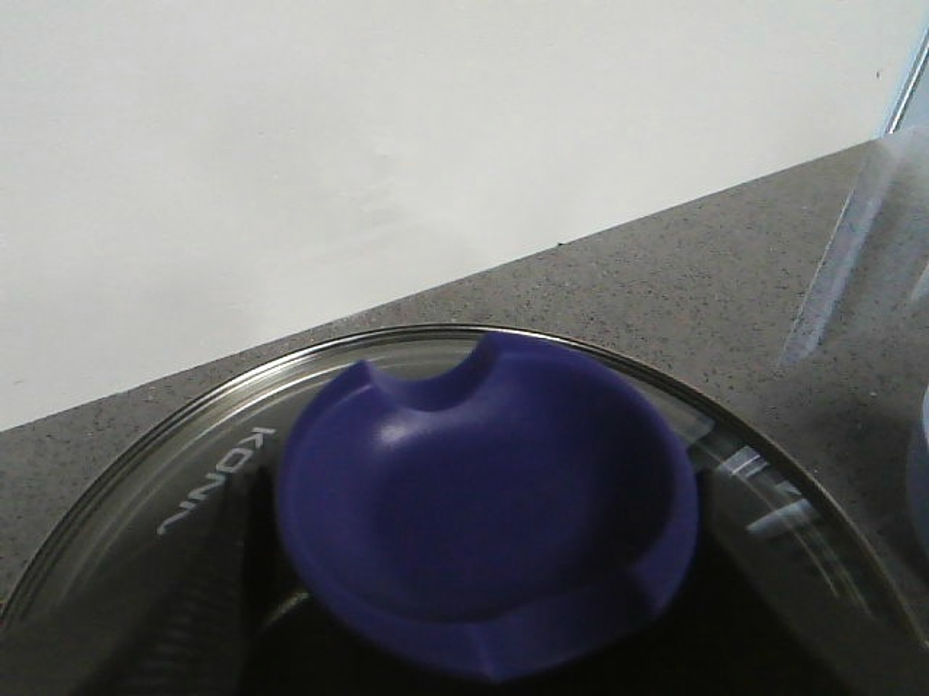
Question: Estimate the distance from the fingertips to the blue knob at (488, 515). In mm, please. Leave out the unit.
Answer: 6

